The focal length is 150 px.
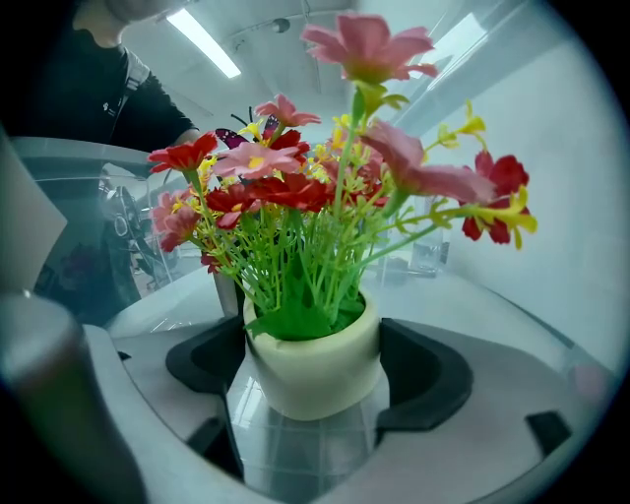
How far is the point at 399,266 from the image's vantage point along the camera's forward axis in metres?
0.295

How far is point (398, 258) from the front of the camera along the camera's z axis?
313mm

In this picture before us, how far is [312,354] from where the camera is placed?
2.38 inches

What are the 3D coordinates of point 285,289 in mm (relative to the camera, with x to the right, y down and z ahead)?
(-14, 22, 78)

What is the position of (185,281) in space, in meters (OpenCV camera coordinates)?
(-0.342, 0.089, 0.328)

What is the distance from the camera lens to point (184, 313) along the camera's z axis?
207 mm

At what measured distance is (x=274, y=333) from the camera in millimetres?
72

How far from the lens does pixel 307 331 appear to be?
7.4 centimetres

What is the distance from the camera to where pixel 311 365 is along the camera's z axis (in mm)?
60

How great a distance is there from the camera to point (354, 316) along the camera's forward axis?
8.9cm

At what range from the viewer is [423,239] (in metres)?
0.282

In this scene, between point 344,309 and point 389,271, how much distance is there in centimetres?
24.8

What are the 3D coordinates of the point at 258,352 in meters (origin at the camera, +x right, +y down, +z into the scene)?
(-0.029, 0.056, 0.068)
